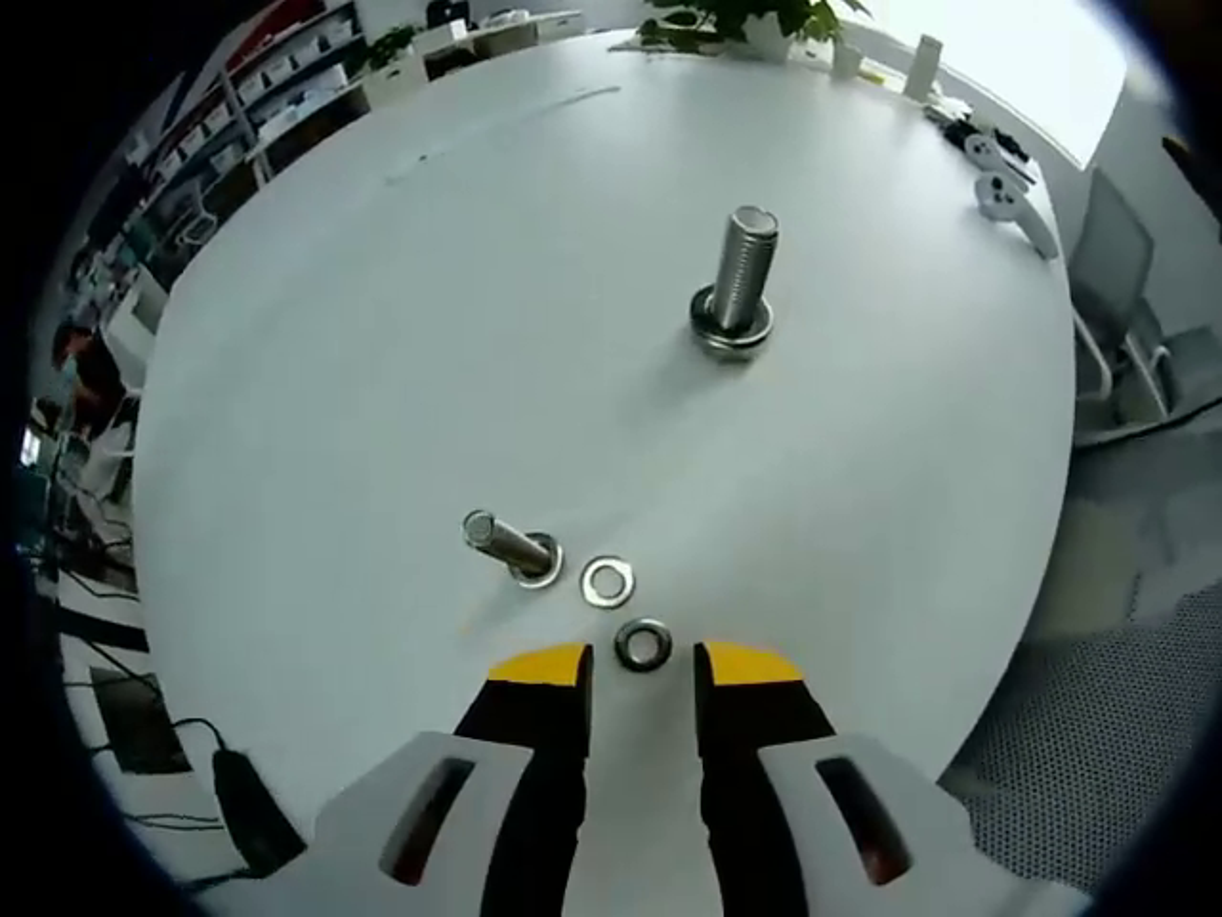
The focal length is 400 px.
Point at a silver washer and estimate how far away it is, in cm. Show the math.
Position in the image: (608, 581)
Endpoints: (579, 582), (634, 582)
Apparent span = 634 - 579 = 55 px
True span ~ 1.9 cm
Distance = focal length * true span / apparent span = 400 * 1.9 / 55 = 13.8 cm
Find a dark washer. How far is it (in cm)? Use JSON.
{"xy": [644, 644], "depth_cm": 12.9}
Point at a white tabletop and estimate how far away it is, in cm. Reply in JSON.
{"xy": [382, 325], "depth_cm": 18.5}
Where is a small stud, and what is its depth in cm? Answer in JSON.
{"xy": [508, 545], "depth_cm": 9.8}
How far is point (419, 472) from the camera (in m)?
0.153
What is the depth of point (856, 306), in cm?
18.1
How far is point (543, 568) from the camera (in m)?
0.131
